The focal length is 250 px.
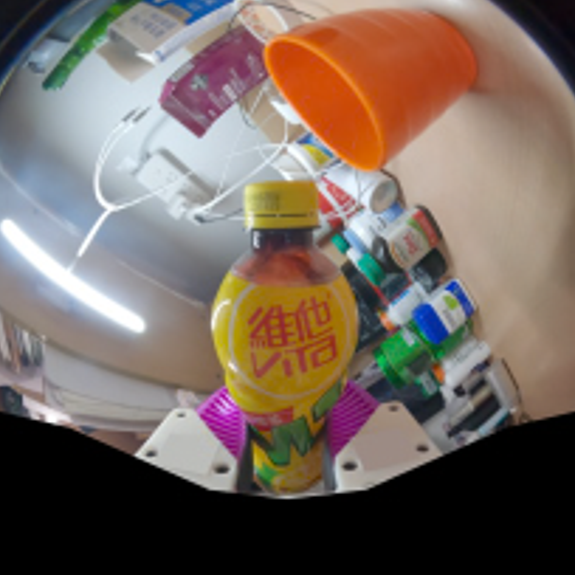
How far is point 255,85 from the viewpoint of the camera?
0.868 feet

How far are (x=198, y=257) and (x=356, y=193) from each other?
19.07 inches

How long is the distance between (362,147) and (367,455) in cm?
12.5

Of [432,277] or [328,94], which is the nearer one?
[328,94]

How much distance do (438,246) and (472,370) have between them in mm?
255

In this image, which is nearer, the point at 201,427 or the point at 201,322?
the point at 201,427

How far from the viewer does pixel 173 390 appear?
1.135 feet

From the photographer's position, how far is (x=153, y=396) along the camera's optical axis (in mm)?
299

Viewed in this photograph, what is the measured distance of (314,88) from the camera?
0.103m

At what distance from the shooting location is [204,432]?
78 mm

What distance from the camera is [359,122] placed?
105mm

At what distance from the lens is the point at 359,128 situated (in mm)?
104

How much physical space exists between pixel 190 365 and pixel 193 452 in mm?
402

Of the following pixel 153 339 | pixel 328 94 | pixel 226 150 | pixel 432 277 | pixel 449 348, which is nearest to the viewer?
pixel 328 94

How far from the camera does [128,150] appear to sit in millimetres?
378

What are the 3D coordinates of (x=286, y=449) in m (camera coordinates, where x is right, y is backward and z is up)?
(-0.001, -0.090, -0.071)

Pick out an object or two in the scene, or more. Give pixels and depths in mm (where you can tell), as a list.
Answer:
- white cable (111, 207)
- orange plastic cup (376, 80): 49 mm

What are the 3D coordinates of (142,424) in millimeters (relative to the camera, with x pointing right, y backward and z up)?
(-187, -239, -180)
